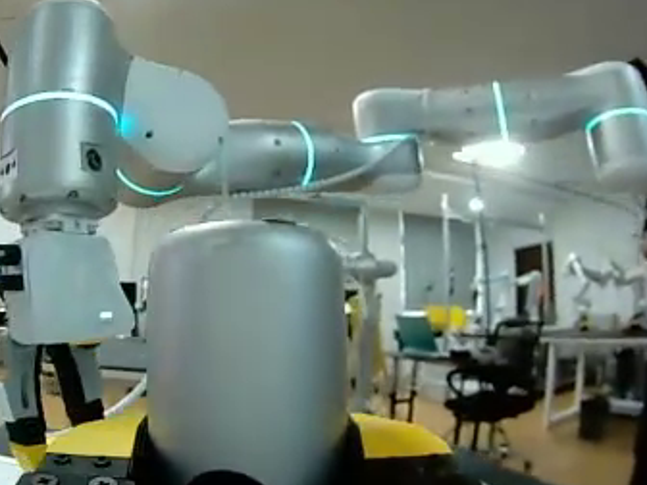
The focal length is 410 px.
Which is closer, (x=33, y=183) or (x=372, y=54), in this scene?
(x=33, y=183)

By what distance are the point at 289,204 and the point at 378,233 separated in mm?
1288

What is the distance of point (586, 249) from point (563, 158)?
137.8 centimetres

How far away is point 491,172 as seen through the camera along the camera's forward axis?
502.7cm

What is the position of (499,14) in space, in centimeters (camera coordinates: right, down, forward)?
(116.3, -140.0, 210.1)

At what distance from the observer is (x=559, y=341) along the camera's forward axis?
278.0 cm

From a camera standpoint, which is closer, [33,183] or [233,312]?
[233,312]

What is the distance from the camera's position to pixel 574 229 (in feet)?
16.887

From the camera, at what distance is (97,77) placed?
0.827ft

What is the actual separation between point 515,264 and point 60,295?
6449 millimetres

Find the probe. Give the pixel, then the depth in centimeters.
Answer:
(249, 347), 7.7 centimeters

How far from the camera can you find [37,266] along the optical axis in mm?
217

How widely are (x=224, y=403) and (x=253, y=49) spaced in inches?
111.05

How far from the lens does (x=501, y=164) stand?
4652 millimetres

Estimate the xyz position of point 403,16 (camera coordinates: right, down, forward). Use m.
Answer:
(0.541, -1.378, 2.210)

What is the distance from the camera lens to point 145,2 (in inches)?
75.29

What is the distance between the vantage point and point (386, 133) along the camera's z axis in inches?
23.72

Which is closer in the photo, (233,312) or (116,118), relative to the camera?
(233,312)
